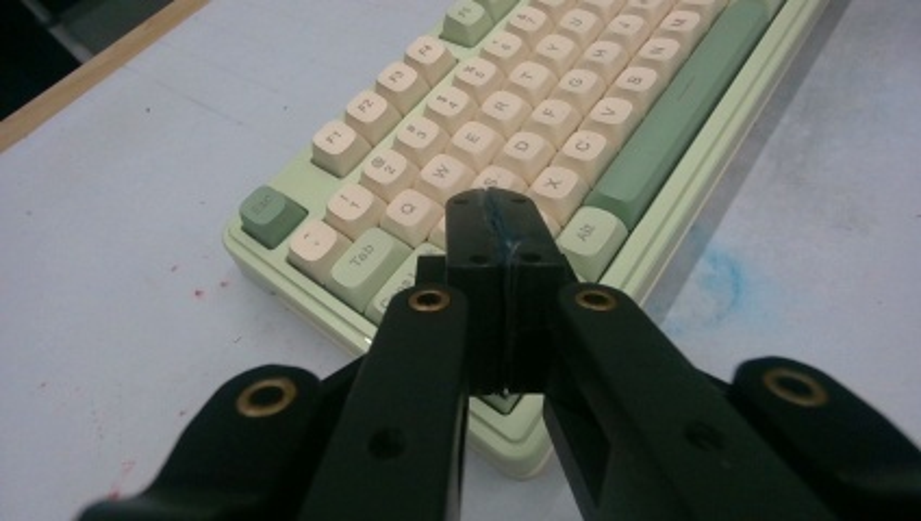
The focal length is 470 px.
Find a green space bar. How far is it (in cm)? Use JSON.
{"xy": [624, 189], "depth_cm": 15.1}
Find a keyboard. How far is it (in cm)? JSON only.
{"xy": [581, 103], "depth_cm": 17.6}
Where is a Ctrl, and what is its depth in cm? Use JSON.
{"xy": [272, 213], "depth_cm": 16.7}
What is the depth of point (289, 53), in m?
0.30
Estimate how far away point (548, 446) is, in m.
0.13
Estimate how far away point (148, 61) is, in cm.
33.3
